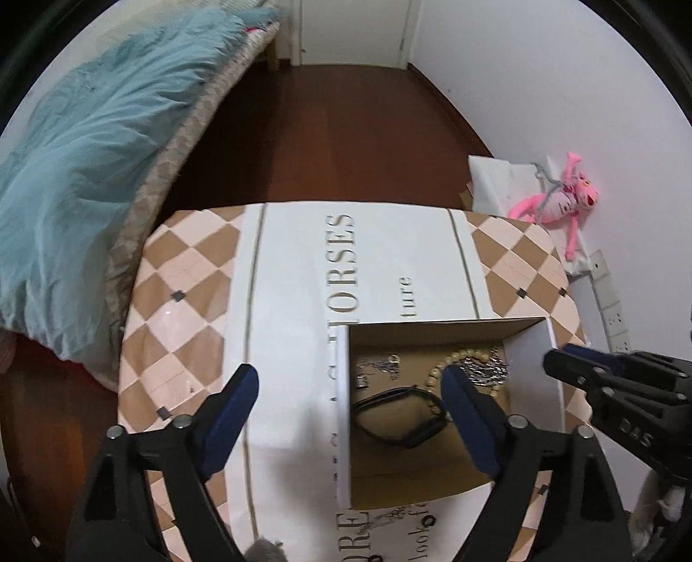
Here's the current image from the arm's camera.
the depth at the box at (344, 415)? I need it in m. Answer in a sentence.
The box at (344, 415) appears at a camera distance of 0.143 m.
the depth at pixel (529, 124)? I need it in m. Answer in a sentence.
Pixel (529, 124) appears at a camera distance of 0.689 m.
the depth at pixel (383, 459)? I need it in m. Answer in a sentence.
Pixel (383, 459) appears at a camera distance of 0.192 m.
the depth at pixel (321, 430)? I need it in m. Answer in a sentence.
Pixel (321, 430) appears at a camera distance of 0.200 m.
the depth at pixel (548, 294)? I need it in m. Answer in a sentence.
Pixel (548, 294) appears at a camera distance of 0.272 m.
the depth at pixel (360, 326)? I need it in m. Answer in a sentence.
Pixel (360, 326) appears at a camera distance of 0.170 m.
